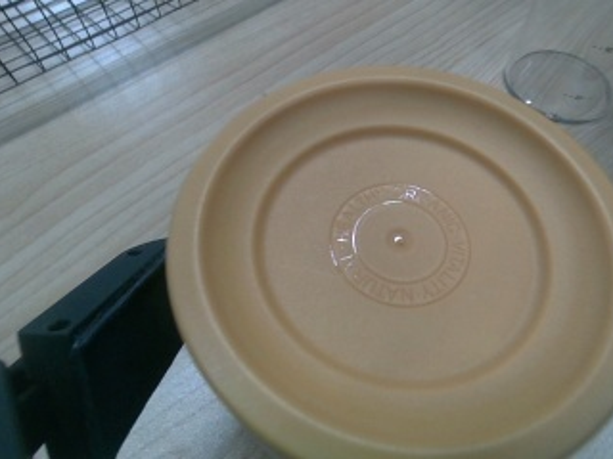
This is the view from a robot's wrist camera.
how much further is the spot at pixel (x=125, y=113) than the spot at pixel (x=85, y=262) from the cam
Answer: 4.0 cm
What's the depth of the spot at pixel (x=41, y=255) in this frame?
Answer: 17.0 cm
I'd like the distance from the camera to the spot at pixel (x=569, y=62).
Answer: 17.4 cm
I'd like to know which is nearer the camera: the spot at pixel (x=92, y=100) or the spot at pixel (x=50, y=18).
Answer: the spot at pixel (x=92, y=100)
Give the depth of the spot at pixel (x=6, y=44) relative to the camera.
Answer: 23.7 cm
